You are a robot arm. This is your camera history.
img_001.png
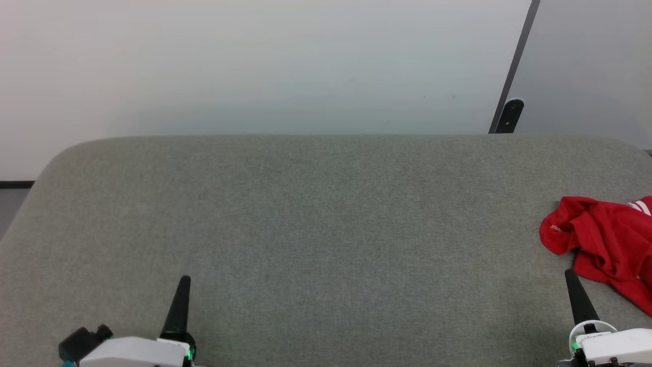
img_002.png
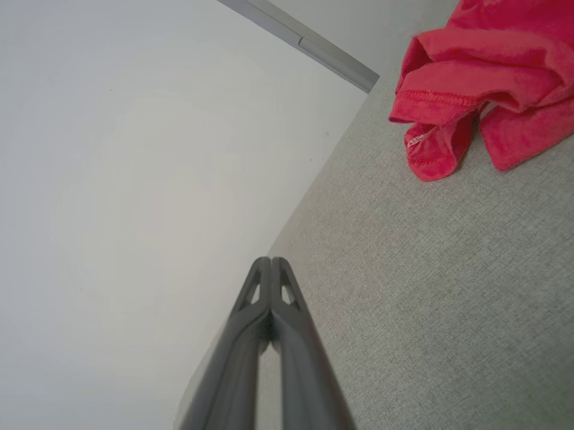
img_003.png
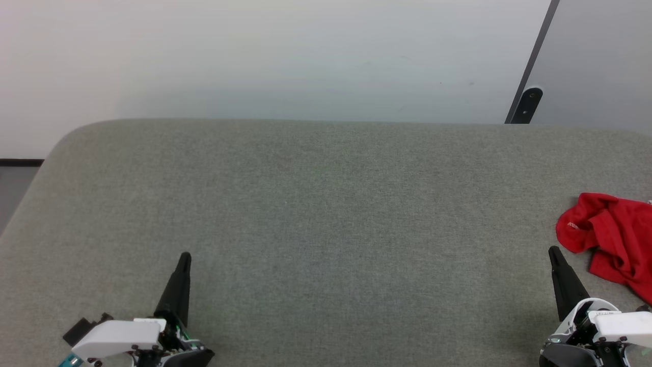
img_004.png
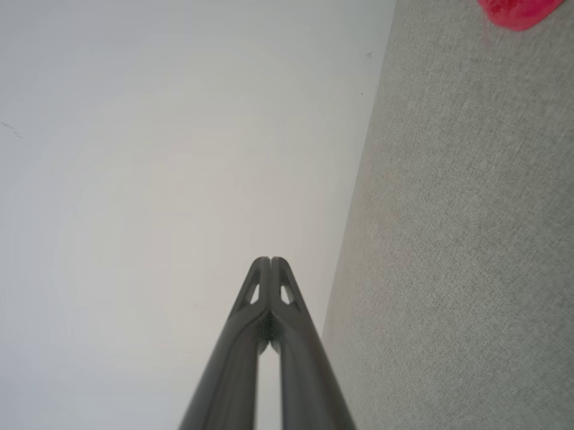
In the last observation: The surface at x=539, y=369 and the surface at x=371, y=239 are 0.19 metres apart.
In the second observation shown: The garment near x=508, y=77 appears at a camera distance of 0.15 metres.
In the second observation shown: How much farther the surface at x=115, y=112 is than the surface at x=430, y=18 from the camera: 0.18 metres.
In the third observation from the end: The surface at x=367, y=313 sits 0.22 metres from the camera.
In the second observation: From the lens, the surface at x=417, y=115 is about 0.18 metres away.
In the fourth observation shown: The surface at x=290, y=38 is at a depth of 0.49 metres.
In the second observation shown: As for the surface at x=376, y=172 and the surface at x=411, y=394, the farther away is the surface at x=376, y=172.
